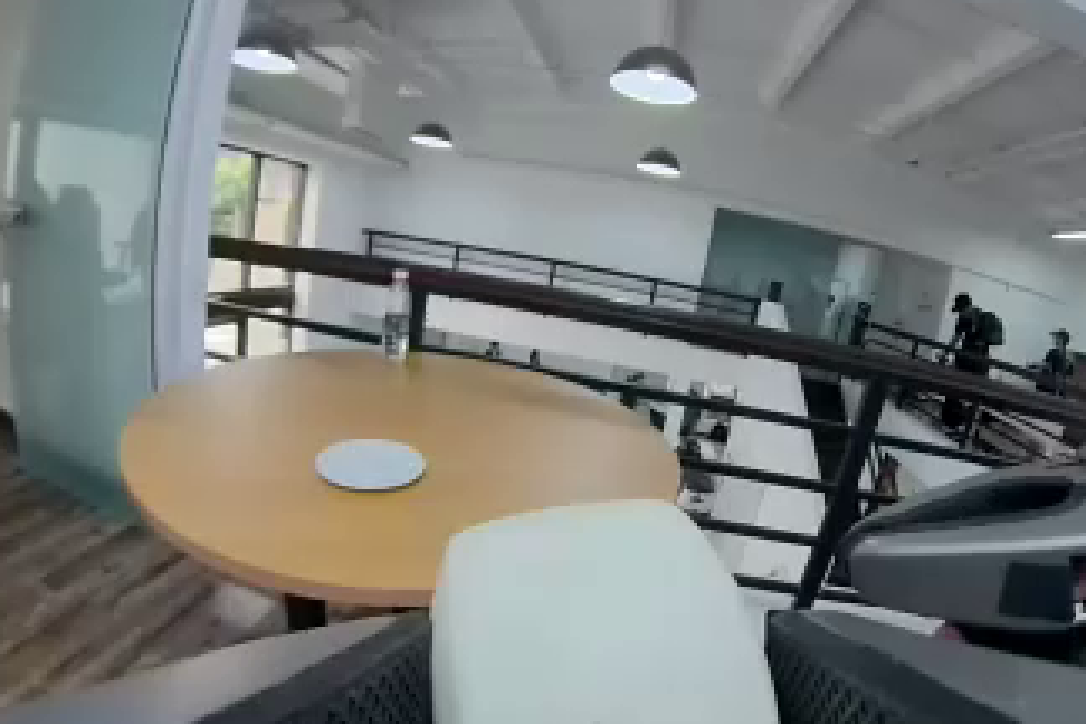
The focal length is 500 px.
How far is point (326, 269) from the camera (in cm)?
142.0
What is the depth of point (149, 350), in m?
1.223
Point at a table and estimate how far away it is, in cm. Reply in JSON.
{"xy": [497, 474], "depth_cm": 74.7}
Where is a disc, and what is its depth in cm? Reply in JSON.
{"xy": [370, 467], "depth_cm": 67.5}
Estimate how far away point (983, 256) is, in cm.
620.6
